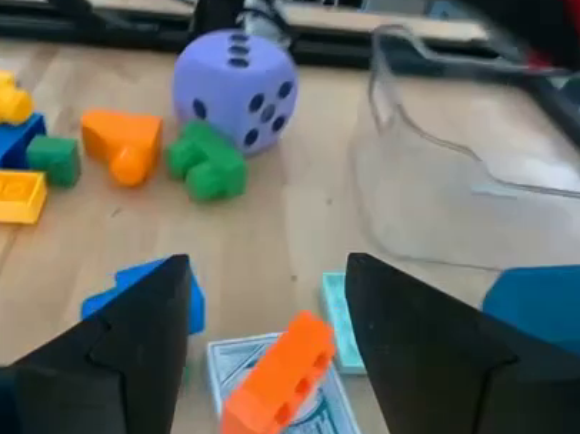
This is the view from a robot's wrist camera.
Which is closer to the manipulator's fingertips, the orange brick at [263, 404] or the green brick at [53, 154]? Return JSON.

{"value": "orange brick"}

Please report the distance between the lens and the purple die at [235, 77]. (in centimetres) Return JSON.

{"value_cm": 34.6}

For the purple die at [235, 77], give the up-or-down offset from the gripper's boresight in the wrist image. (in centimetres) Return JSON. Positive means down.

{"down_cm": -1.5}

